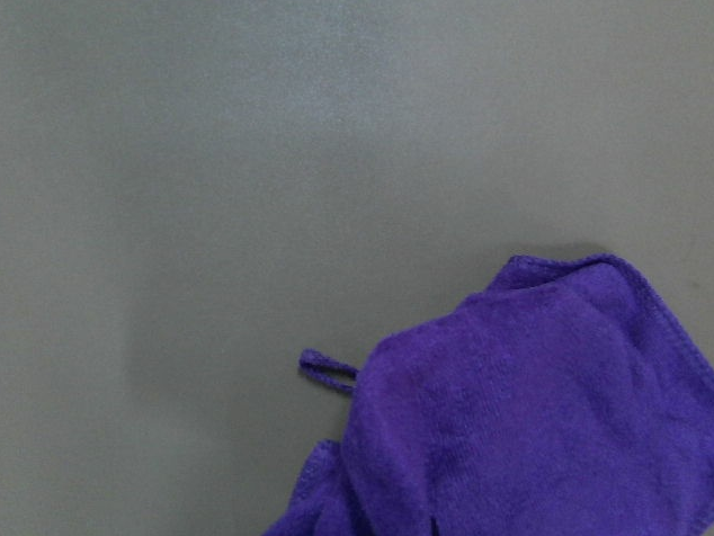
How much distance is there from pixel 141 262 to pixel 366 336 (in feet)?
0.29

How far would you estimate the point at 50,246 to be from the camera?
0.19m

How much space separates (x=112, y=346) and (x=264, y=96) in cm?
10.8

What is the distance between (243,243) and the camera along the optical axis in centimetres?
19.5

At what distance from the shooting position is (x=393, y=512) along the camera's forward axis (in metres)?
0.15

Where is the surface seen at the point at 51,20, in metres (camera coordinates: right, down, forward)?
(-0.111, -0.089, 0.187)

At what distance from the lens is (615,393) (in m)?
0.18

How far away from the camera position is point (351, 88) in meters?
0.20

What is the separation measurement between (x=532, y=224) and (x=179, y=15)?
0.16m

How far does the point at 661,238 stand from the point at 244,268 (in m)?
0.17

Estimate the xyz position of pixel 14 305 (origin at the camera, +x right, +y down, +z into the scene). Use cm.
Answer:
(-12.3, 1.4, 18.7)

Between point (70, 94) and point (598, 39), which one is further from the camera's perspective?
point (598, 39)

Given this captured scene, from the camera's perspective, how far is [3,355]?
0.612 ft

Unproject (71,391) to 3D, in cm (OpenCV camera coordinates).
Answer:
(-10.3, 4.5, 18.9)

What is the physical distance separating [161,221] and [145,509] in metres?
0.11

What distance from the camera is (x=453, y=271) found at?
20.3 cm

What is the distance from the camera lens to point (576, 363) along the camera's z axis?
0.588 feet

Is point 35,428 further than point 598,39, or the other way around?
point 598,39

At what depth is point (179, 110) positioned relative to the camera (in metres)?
0.19

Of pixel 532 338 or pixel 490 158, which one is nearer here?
pixel 532 338

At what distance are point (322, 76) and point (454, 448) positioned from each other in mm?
140
